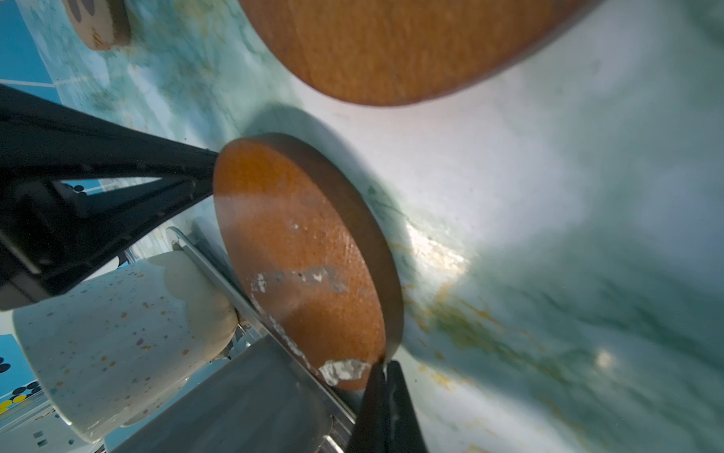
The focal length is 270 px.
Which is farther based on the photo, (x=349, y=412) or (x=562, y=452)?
(x=349, y=412)

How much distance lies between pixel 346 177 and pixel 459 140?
0.04 metres

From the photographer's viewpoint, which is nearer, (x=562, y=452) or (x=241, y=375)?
(x=562, y=452)

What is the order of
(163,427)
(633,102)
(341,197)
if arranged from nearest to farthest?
1. (633,102)
2. (341,197)
3. (163,427)

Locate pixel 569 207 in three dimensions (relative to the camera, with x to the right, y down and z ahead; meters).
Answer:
(0.041, -0.004, 0.049)

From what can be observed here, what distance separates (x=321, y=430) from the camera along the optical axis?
0.17 m

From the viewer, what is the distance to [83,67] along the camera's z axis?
25.6 centimetres

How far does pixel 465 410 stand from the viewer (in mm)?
92

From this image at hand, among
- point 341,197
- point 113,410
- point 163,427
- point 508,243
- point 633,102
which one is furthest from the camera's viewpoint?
point 113,410

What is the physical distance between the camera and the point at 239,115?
0.377ft

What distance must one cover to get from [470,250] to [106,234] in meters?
0.15

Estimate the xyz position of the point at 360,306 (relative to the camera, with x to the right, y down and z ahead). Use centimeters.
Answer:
(0.0, 2.4, 8.8)

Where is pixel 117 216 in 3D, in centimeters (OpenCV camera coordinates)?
(-10.8, -0.4, 12.9)

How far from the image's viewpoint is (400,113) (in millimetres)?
66

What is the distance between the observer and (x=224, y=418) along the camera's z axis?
14.5 cm

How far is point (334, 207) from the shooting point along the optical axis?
0.08m

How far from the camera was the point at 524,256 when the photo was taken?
59 mm

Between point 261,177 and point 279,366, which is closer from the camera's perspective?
point 261,177

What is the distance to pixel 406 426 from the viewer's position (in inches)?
2.51

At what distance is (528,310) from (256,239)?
4.13 inches

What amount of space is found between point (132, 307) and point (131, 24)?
15.1 cm

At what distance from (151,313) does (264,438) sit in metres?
0.10
